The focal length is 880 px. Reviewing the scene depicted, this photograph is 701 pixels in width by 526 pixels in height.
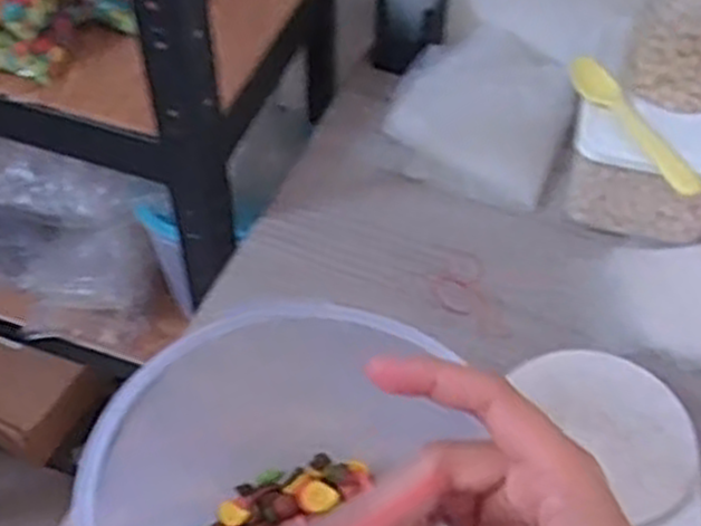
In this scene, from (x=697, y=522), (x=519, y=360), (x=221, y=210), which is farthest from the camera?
(x=221, y=210)

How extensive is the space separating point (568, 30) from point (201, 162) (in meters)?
0.369

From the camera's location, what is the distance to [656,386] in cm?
62.3

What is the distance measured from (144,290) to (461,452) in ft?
2.664

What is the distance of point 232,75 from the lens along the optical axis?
0.853 meters

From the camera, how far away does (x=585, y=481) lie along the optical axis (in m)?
0.258

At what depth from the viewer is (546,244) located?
0.759 meters

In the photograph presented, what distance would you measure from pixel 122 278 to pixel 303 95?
0.293 meters

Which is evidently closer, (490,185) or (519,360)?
(519,360)

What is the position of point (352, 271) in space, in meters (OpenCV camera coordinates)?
(0.002, 0.009, 0.739)

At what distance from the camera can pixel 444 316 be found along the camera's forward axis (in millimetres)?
714

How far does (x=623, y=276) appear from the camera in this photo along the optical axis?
0.727 meters

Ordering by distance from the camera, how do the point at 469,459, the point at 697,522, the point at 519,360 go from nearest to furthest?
the point at 469,459, the point at 697,522, the point at 519,360

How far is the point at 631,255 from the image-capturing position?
739 millimetres

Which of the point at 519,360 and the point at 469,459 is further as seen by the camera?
the point at 519,360

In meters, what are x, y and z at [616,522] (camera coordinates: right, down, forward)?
(0.080, 0.078, 0.260)

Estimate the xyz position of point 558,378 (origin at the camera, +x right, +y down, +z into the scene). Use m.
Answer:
(0.146, 0.081, 0.618)

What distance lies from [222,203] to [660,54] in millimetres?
380

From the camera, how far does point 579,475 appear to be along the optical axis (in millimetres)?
257

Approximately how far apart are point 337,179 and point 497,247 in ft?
0.537

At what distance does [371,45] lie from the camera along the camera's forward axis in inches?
37.26

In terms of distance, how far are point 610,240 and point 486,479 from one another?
0.527 meters
